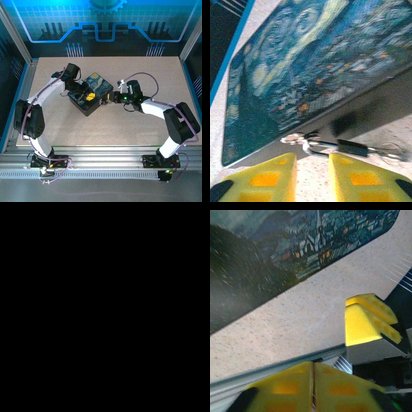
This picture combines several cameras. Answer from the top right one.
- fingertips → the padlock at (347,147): 3 in
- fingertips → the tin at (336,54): 3 in
